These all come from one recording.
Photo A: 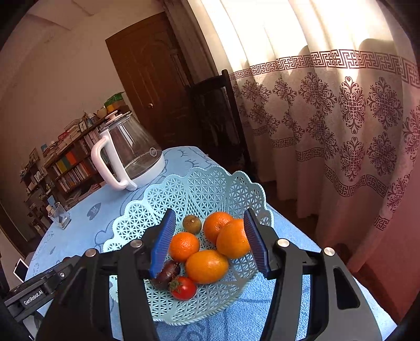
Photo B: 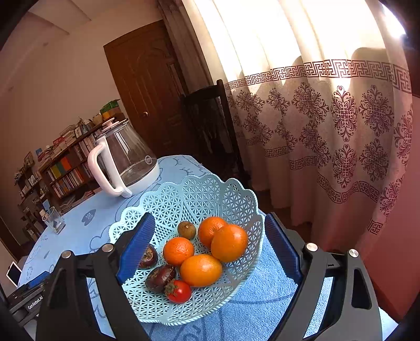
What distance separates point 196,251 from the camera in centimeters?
19.2 centimeters.

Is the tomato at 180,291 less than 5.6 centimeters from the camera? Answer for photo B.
No.

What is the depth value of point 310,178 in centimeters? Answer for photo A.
66.6 centimeters.

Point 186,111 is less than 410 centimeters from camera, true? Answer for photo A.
Yes.

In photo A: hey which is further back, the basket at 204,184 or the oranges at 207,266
The basket.

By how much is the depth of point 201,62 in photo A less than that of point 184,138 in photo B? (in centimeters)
72.2 centimeters.

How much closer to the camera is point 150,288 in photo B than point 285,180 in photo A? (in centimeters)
75.3 centimeters.

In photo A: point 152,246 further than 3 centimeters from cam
Yes.

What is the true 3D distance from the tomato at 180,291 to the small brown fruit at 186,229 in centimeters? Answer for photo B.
9.1 centimeters.

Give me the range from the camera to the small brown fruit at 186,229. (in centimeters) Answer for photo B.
20.4 centimeters.

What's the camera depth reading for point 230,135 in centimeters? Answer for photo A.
124.1 centimeters.

